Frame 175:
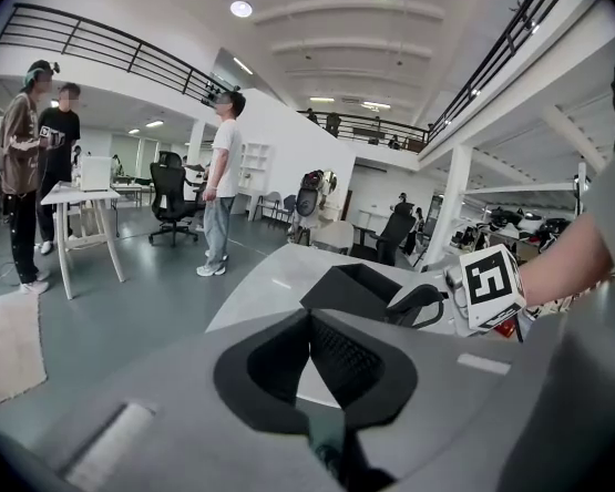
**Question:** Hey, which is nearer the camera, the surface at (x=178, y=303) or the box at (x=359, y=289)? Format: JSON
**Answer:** {"result": "box at (x=359, y=289)"}

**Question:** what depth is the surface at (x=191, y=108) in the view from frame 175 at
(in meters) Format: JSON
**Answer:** {"result_m": 2.87}

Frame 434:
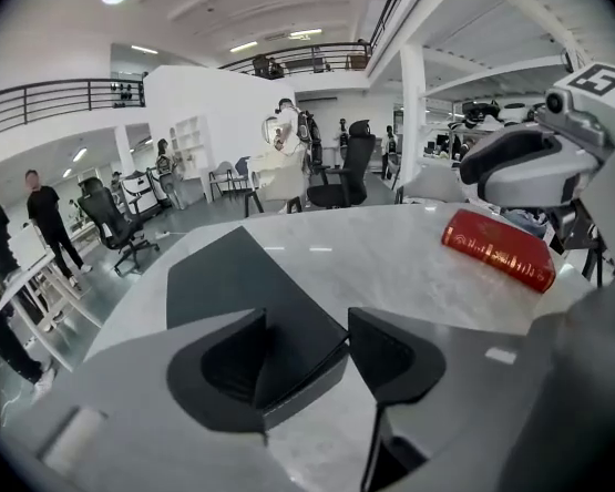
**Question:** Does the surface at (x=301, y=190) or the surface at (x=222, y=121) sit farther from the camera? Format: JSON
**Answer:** {"result": "surface at (x=222, y=121)"}

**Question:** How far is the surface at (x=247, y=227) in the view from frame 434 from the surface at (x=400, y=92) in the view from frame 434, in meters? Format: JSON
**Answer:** {"result_m": 5.75}

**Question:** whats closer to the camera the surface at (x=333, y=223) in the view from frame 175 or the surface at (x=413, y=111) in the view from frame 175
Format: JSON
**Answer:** {"result": "surface at (x=333, y=223) in the view from frame 175"}

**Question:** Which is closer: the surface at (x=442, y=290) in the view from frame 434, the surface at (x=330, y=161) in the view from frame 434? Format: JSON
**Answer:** {"result": "surface at (x=442, y=290) in the view from frame 434"}

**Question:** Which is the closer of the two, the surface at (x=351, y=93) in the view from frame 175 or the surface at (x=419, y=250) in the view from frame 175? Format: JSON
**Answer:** {"result": "surface at (x=419, y=250) in the view from frame 175"}

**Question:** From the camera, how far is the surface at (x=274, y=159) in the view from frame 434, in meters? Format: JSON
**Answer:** {"result_m": 2.87}

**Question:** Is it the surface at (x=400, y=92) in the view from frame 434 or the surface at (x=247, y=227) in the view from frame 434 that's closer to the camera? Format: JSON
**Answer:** {"result": "surface at (x=247, y=227) in the view from frame 434"}

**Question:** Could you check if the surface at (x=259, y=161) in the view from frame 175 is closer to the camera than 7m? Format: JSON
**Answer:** {"result": true}

